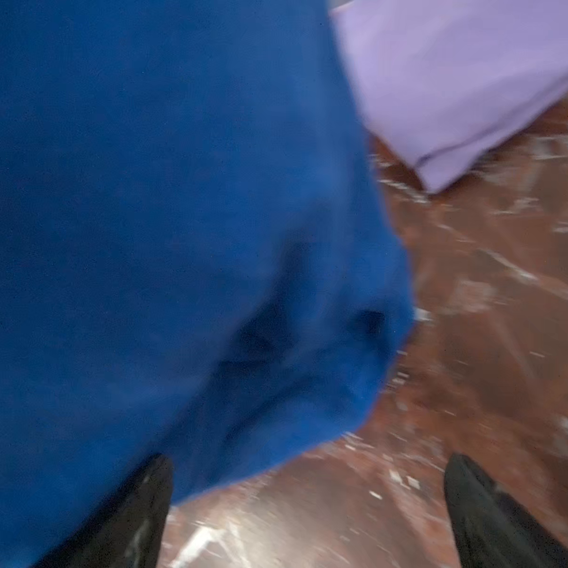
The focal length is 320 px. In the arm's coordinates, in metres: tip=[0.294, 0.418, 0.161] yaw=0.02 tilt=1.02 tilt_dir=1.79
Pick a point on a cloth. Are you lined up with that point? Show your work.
Cloth: at (459, 69)
Where the gripper would land, going straight down: (367, 475)
Gap right in the image ≈ 0.118 m
Gap up in the image ≈ 0.282 m
Image right, in the arm's axes = (cos(yaw), sin(yaw)) = (cos(0.02), sin(0.02)) = (1.000, 0.020)
Image up, in the arm's axes = (-sin(yaw), cos(yaw)) = (-0.020, 1.000)
Move = gap right × image right + gap up × image up = 0.118 × (1.000, 0.020) + 0.282 × (-0.020, 1.000) = (0.112, 0.284) m
New position = tip + move = (0.294, 0.418) + (0.112, 0.284) = (0.406, 0.702) m
Length of the move = √(0.112² + 0.284²) = 0.305 m
Lined up (within 0.02 m)? 0.305 ≥ 0.02, so no
